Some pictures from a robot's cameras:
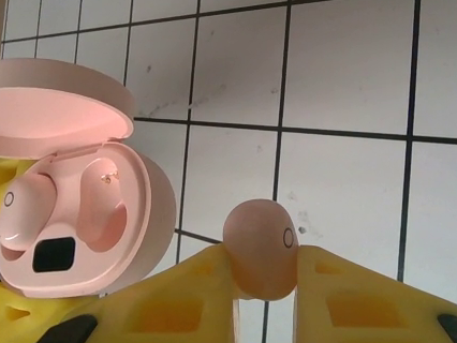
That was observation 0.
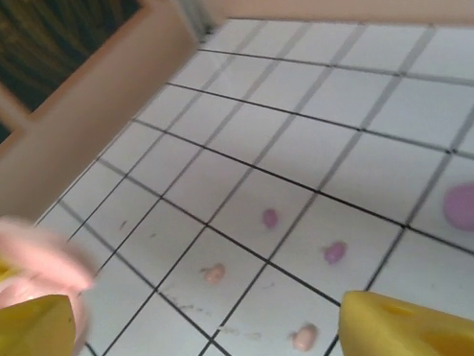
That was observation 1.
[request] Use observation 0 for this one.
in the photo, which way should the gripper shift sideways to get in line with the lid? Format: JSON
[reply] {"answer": "left"}
